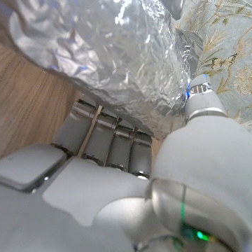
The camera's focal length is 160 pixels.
[request] I want to know how far pixel (232, 99) is from the camera. Measure in centimetres. Number only.
[reply] 49.0
[request] I want to know how far pixel (3, 148) is from the camera. Measure in centimetres. Number only.
[reply] 18.3
[request] I want to know how far pixel (31, 125) is from the camera. Measure in centimetres. Number only.
[reply] 22.9
[request] I want to know how far pixel (42, 90) is from the camera. Measure in centimetres. Number only.
[reply] 28.6
